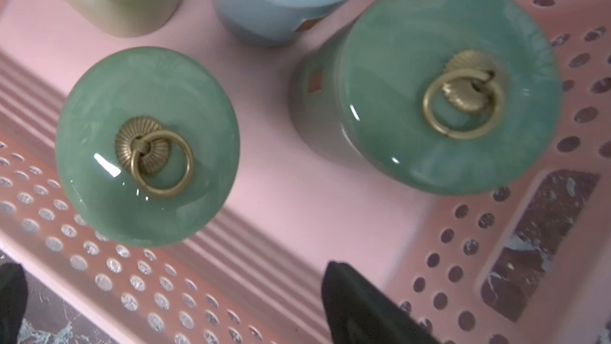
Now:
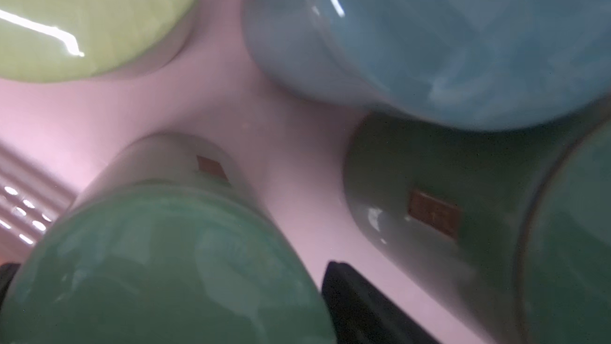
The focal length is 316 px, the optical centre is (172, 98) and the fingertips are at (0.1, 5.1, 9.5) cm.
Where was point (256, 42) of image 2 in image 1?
[218, 4]
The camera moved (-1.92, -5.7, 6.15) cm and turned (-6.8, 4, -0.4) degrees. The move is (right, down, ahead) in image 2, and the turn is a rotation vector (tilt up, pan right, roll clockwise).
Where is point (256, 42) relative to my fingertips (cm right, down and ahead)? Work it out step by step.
In image 1: (218, 4)
Lens distortion: small, but non-square pixels can throw off triangulation
Depth ≈ 12.8 cm
Right of the camera ≈ 3.4 cm
Down from the camera ≈ -2.1 cm
Offset = (right, down, depth) - fingertips = (3.4, -2.1, 12.8) - (0.1, 5.1, 9.5) = (3.3, -7.2, 3.3) cm
If I closed now, would that point be between the fingertips? no
